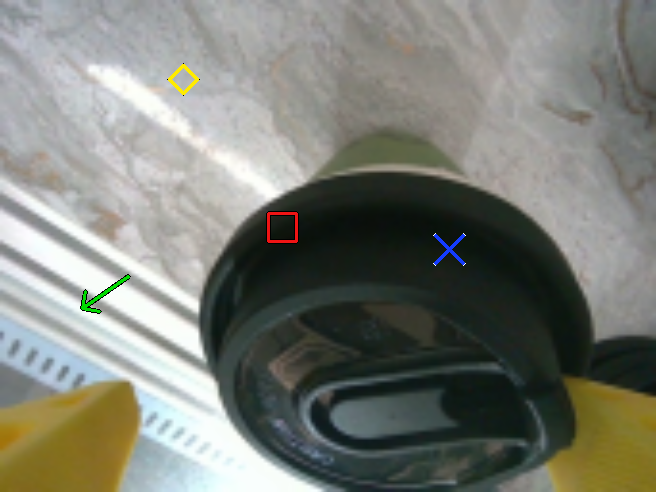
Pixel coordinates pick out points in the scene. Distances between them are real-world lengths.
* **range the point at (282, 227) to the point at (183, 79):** 5.2 in
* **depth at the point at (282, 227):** 3.2 in
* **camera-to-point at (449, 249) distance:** 3.0 in
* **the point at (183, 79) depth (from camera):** 7.0 in
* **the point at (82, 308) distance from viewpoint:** 9.5 in
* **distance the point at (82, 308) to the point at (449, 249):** 9.5 in
